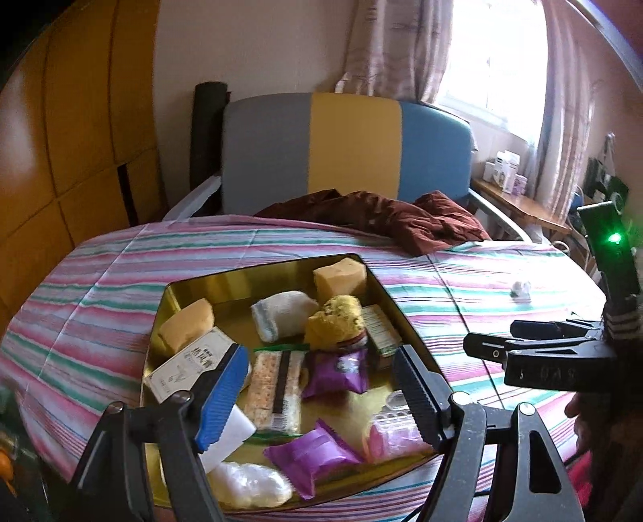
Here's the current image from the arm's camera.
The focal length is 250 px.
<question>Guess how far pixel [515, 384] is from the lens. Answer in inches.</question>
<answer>approx. 3.6 in</answer>
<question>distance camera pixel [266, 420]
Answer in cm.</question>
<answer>approx. 18.6 cm</answer>
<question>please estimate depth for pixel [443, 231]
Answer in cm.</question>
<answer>approx. 49.0 cm</answer>
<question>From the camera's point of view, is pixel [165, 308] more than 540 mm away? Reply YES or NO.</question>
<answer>NO</answer>
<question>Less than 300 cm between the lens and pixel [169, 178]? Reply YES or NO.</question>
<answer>YES</answer>
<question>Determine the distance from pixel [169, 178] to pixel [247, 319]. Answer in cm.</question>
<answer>approx. 131.4 cm</answer>
